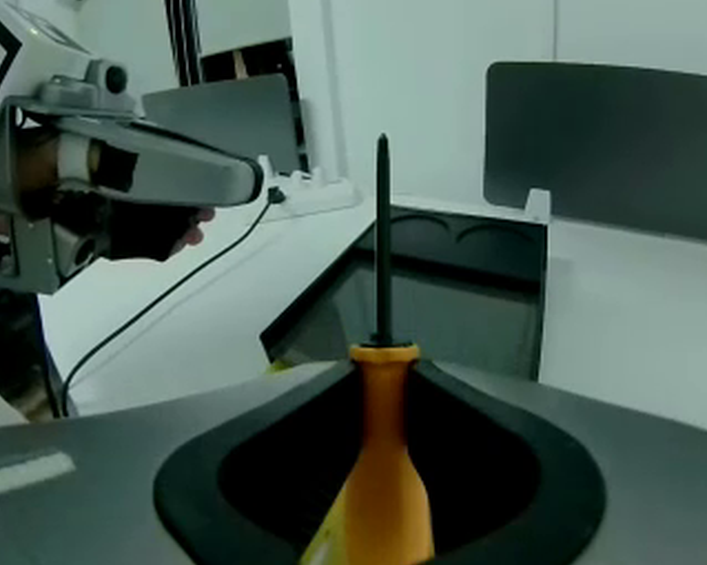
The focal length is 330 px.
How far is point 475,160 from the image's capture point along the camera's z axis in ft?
1.955

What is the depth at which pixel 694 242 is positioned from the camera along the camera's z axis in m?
0.368

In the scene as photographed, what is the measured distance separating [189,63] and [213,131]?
59.3cm

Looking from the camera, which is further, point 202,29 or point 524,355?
point 202,29

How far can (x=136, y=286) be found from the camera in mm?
479

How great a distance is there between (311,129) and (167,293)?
1.663 feet

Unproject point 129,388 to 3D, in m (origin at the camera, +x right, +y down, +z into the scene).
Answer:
(-0.235, 0.121, 0.331)

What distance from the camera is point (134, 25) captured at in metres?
1.175

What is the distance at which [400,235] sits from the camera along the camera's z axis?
14.78 inches

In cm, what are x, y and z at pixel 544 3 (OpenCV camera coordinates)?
(30.9, -43.7, 36.5)

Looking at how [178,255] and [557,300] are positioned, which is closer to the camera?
[557,300]

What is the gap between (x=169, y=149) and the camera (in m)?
0.141

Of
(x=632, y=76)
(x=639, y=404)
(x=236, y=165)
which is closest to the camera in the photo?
(x=236, y=165)

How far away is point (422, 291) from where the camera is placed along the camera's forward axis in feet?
1.034

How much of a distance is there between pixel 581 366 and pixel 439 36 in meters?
0.574

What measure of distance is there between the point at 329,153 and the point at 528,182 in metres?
0.473

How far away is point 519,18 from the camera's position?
401 millimetres

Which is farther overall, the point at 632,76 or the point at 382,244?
the point at 632,76

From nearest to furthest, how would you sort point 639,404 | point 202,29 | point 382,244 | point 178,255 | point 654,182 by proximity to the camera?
point 382,244 < point 639,404 < point 654,182 < point 178,255 < point 202,29

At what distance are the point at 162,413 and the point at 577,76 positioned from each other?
1.711 ft

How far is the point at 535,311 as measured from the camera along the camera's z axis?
0.270 m

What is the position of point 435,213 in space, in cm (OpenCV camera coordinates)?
(10.1, -8.3, 39.7)

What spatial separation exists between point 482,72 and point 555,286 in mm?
400
